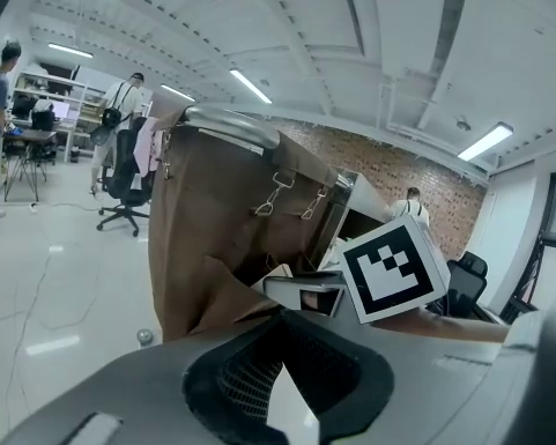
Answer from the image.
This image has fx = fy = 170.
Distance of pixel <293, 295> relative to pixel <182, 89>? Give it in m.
6.304m.
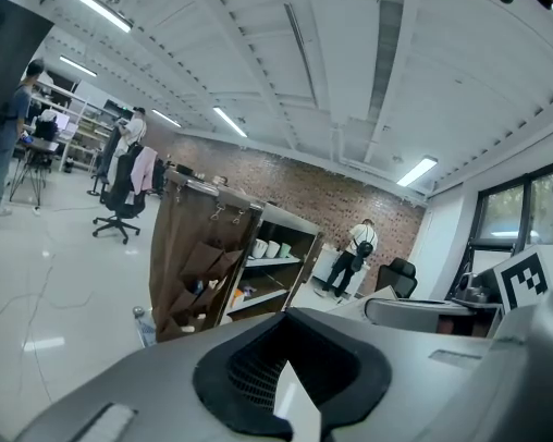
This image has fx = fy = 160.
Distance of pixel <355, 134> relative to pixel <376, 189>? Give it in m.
1.411m.
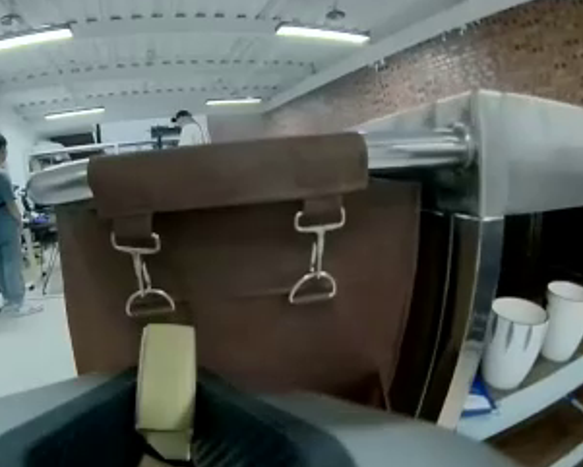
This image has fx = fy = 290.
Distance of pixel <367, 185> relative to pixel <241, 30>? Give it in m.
3.799m.
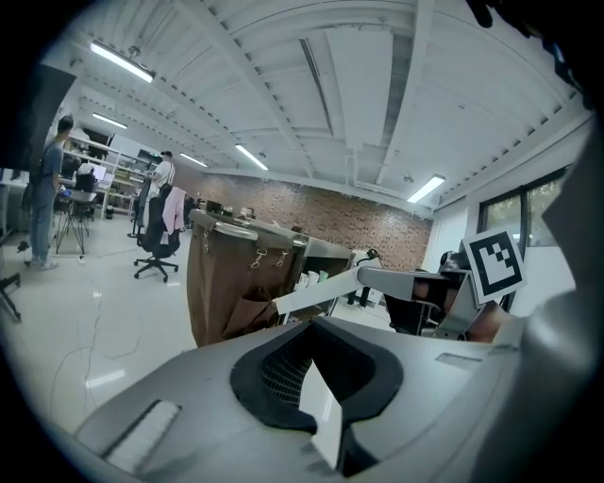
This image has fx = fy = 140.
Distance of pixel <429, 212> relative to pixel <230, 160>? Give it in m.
6.051m.
